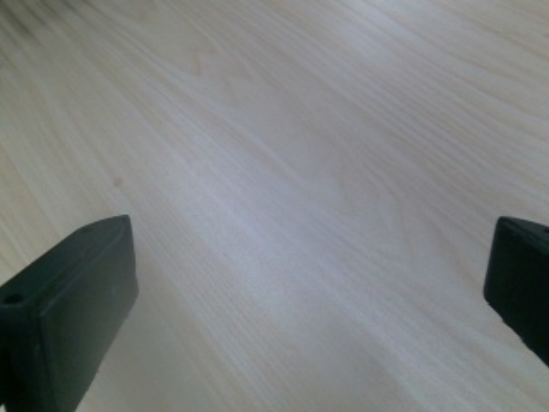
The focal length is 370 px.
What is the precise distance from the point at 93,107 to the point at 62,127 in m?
0.024

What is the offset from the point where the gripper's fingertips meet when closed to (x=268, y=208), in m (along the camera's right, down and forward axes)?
(-0.012, -0.005, 0.092)

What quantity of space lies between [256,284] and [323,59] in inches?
6.26

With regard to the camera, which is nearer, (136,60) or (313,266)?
(313,266)

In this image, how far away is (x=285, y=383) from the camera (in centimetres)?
16.4

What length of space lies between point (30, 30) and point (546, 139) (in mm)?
373

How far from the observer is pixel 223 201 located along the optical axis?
8.20 inches

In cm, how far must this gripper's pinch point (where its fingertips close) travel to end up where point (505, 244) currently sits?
5.2

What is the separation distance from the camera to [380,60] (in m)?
0.247

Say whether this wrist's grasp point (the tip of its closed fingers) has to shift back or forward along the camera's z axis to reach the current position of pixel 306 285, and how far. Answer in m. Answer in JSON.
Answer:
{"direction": "forward", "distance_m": 0.071}

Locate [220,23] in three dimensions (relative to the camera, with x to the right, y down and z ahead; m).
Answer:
(-0.041, -0.137, 0.279)

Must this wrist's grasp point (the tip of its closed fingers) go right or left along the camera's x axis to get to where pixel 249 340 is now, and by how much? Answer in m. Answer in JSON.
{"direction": "left", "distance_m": 0.021}

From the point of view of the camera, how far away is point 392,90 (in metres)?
0.235

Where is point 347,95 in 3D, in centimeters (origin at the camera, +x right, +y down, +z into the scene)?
(4.6, -7.0, 23.6)

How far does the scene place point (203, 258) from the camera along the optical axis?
0.194m

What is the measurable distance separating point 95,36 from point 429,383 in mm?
316

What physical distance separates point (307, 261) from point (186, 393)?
82 mm

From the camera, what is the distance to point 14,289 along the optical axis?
0.063 m

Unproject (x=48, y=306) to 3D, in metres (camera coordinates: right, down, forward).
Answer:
(-0.038, 0.017, 0.062)

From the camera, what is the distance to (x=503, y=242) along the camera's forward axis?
0.278 ft

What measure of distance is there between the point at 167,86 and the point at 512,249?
0.231 metres

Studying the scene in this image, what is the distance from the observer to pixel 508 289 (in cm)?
8.4

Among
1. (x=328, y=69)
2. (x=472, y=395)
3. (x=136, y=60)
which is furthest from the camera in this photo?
(x=136, y=60)

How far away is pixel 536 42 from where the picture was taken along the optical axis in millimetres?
243

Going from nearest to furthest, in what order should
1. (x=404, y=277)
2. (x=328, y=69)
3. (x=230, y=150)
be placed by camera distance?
1. (x=404, y=277)
2. (x=230, y=150)
3. (x=328, y=69)

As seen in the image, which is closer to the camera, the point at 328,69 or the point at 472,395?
the point at 472,395
